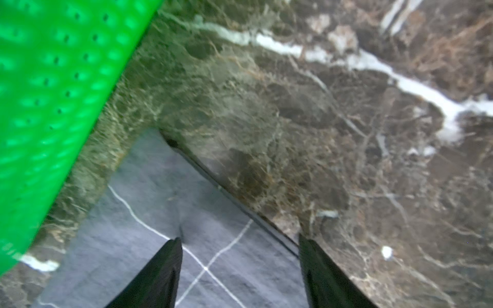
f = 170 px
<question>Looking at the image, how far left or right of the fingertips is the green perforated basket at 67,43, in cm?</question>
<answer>Left 6.3 cm</answer>
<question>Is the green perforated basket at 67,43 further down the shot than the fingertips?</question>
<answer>No</answer>
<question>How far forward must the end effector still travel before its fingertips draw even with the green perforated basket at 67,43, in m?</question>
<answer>About 0.009 m</answer>
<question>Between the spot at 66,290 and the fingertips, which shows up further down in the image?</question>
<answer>The spot at 66,290</answer>
